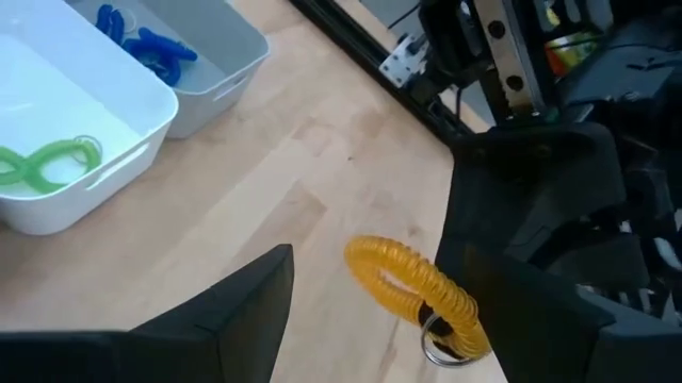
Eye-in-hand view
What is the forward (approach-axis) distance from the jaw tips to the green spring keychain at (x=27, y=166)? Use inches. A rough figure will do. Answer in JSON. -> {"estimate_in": 6}
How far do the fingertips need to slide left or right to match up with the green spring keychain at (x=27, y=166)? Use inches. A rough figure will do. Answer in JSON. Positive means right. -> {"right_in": -10}
